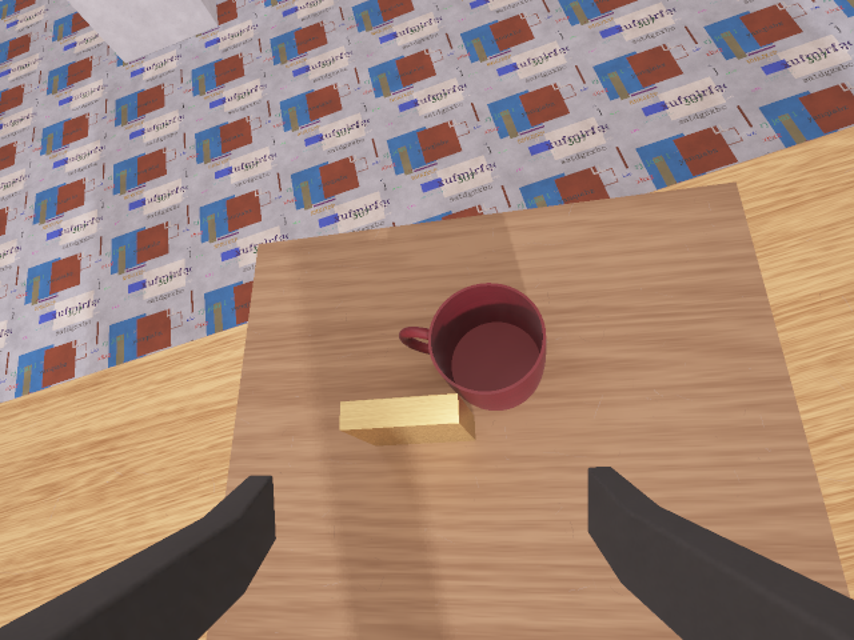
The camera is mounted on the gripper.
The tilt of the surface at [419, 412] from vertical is 90°.
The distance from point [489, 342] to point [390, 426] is 14.7 centimetres.
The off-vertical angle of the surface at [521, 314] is 2°.
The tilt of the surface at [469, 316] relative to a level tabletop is 87°.
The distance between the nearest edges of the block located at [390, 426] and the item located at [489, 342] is 0.5 centimetres.
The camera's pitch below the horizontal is 65°.
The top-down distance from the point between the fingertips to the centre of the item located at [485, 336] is 13.8 centimetres.
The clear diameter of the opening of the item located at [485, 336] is 9.1 centimetres.
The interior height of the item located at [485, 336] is 7.9 centimetres.
